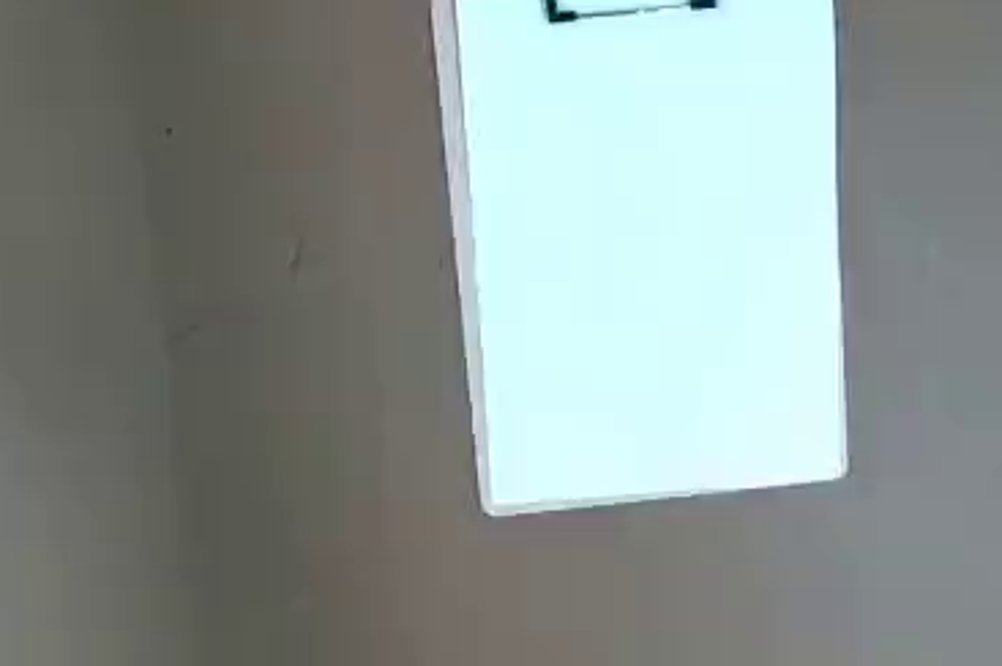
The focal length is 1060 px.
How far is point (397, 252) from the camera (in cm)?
60.7
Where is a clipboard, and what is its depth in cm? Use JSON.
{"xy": [645, 230], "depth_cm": 60.8}
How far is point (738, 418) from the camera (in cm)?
62.7
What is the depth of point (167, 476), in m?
0.623
